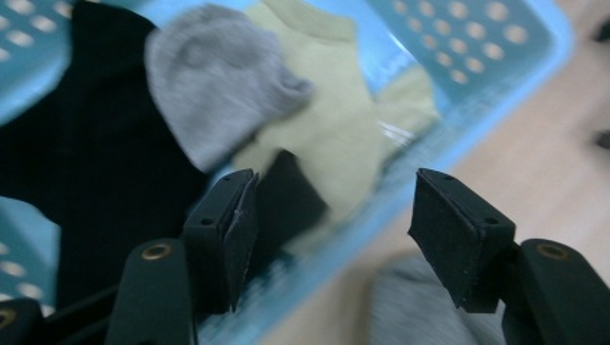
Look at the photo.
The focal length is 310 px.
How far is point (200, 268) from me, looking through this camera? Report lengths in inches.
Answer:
2.8 in
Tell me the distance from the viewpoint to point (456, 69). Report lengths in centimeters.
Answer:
19.8 cm
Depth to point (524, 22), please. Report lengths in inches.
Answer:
5.9 in
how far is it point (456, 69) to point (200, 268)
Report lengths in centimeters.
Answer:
19.6 cm
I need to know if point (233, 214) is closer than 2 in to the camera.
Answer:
no
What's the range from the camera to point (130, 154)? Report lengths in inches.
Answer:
7.1 in
